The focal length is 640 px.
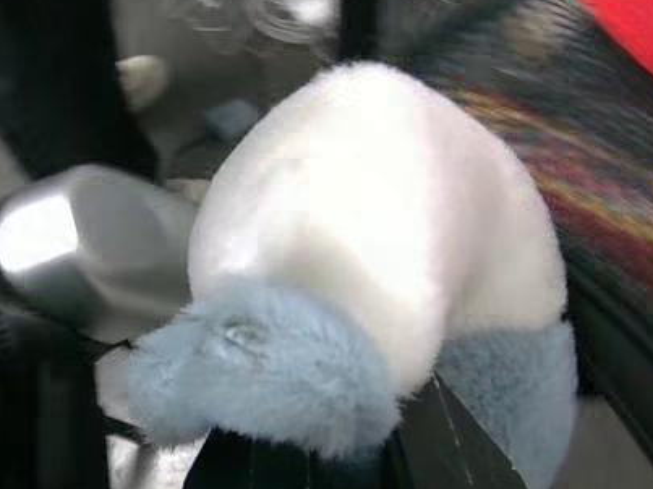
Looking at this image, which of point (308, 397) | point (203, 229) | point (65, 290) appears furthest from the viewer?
point (65, 290)

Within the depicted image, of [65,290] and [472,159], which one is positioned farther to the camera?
[65,290]

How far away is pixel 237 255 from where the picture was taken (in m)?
0.08

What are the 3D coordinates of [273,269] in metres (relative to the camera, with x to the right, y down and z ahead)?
(-0.006, 0.003, 0.072)

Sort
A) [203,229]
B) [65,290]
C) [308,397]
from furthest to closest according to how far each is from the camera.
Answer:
[65,290] → [203,229] → [308,397]

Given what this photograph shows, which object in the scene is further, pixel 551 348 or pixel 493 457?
pixel 551 348

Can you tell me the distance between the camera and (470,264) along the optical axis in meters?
0.09

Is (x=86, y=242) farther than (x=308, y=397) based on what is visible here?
Yes

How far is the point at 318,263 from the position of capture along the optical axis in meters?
0.07

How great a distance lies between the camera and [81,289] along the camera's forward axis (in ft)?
0.93

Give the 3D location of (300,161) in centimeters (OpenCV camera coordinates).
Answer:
(-0.3, -1.0, 8.2)

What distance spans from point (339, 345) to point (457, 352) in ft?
0.13

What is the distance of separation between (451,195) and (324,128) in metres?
0.02

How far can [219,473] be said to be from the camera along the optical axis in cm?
6.5

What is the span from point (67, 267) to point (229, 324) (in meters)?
0.24

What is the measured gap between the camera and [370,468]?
0.227 feet

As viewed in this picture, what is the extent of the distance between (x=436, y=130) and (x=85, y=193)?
0.786 feet

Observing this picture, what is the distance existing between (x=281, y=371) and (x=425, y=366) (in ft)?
0.06

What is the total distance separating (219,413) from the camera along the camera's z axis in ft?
0.21

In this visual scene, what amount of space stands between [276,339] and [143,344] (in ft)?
0.06

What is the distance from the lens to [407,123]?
0.294 feet

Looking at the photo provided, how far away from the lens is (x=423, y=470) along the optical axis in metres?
0.07

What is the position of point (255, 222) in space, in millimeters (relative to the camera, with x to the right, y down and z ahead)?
(-9, -3, 77)
